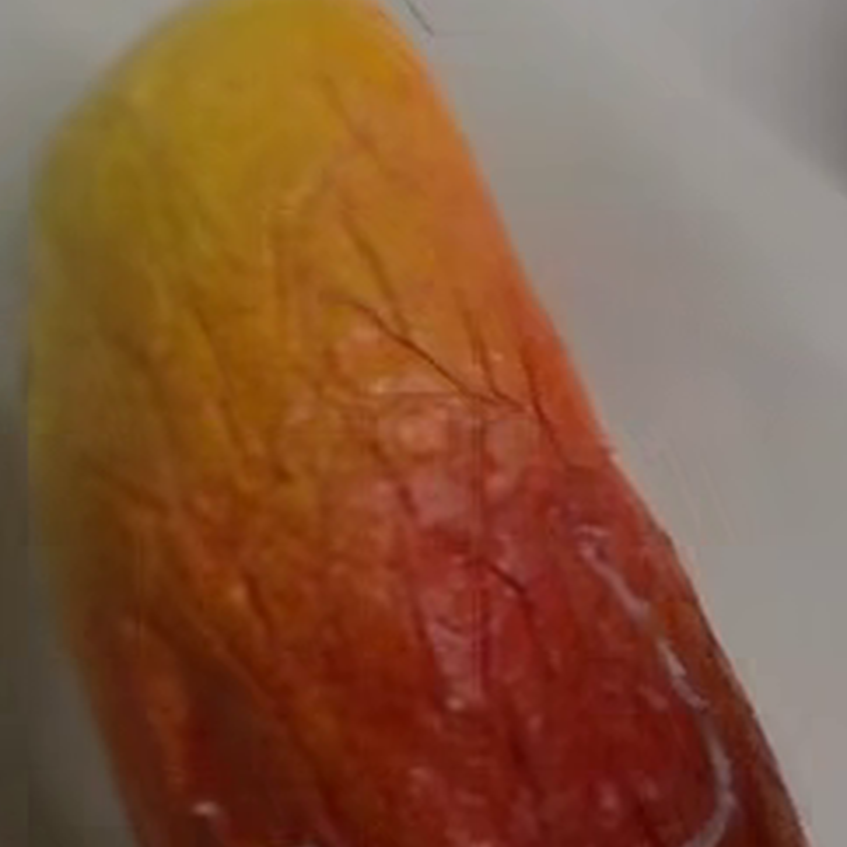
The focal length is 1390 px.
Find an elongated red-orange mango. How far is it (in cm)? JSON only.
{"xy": [467, 824], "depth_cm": 7.8}
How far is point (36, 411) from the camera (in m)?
0.101
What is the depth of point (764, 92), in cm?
14.3
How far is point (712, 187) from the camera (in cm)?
13.9
